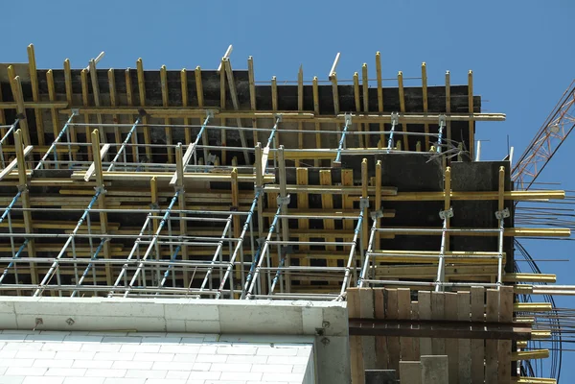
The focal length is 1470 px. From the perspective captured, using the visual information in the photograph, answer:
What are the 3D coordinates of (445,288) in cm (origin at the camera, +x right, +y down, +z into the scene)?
(377, 231, 3522)

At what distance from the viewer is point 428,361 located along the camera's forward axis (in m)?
26.3

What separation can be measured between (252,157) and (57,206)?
25.7ft

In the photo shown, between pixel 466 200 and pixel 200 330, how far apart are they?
10.9 metres

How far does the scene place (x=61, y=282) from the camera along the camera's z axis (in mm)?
39250

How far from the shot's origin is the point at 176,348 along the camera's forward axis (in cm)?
2605

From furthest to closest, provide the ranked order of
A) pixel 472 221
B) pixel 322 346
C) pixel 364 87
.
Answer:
pixel 364 87
pixel 472 221
pixel 322 346

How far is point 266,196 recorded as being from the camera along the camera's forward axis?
1437 inches

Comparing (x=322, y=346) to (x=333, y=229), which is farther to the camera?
(x=333, y=229)

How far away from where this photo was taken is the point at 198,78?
43.1 m

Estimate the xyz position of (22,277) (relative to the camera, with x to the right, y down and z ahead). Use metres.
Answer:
(-7.04, 2.28, 39.09)

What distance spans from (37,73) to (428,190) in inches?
553

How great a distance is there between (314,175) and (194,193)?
3.15 metres

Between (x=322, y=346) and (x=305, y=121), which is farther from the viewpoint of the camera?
(x=305, y=121)

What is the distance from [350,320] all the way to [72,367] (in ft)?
21.1

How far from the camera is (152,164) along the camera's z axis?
38844 mm

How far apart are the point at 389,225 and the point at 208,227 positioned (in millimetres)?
4713

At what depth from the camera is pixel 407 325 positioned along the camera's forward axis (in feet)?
96.2

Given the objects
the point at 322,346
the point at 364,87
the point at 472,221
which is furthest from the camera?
the point at 364,87

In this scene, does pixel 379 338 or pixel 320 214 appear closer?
pixel 379 338

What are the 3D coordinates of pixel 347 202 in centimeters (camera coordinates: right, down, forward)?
(147, 25, 3612)

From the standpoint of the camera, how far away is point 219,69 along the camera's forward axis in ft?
141

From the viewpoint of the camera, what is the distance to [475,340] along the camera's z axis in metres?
29.1
